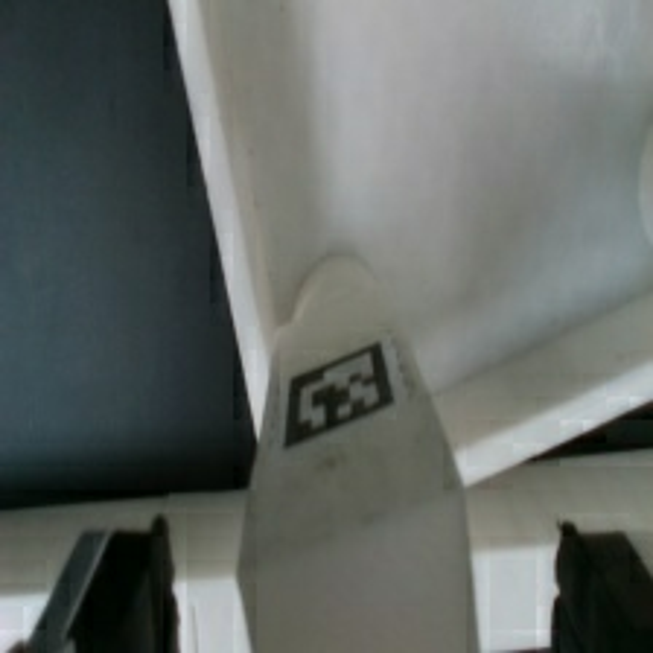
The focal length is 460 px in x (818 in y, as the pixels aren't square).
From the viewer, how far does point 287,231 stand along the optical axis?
145 mm

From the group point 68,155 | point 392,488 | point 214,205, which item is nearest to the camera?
point 392,488

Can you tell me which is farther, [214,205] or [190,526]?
[190,526]

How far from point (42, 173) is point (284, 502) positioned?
0.116m

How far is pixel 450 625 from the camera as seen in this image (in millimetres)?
62

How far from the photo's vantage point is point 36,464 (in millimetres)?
155

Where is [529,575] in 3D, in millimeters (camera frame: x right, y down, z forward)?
(59, 42, 137)

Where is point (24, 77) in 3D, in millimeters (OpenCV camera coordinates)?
(-91, -41, 136)

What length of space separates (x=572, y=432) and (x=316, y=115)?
9.0cm

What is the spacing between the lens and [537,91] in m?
0.142

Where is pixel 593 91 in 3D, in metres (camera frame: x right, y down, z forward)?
(0.081, -0.040, 0.142)

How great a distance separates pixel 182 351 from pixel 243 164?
41mm

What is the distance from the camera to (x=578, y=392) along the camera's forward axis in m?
0.131

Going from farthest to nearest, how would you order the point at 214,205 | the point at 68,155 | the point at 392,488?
the point at 68,155, the point at 214,205, the point at 392,488

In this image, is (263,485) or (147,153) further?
(147,153)

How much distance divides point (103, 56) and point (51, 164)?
0.99 inches

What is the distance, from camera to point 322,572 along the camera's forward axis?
0.060 meters

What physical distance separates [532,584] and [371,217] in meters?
0.079

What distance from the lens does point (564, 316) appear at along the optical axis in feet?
0.501

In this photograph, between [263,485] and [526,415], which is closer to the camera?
[263,485]

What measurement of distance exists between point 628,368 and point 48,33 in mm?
176

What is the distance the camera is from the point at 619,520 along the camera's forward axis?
140 millimetres

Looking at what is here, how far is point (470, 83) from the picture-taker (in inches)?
5.52
